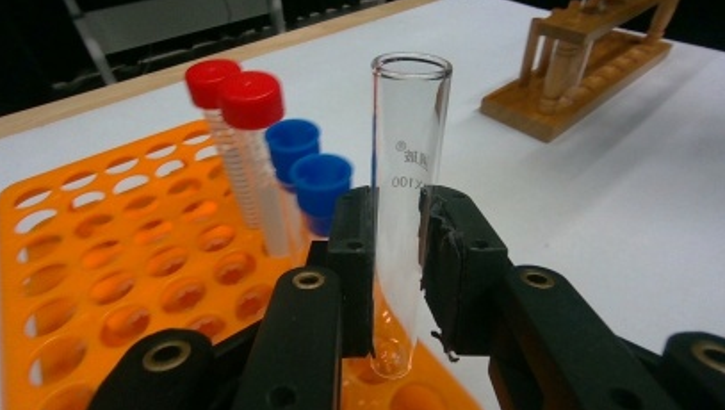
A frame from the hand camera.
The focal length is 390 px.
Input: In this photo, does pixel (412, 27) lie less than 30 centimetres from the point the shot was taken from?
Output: No
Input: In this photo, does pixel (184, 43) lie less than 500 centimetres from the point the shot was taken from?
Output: Yes
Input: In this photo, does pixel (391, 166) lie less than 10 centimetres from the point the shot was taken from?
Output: Yes
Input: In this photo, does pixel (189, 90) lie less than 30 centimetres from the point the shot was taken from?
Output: Yes
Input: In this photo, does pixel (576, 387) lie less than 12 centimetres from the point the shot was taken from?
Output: Yes
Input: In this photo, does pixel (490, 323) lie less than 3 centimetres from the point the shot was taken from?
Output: No
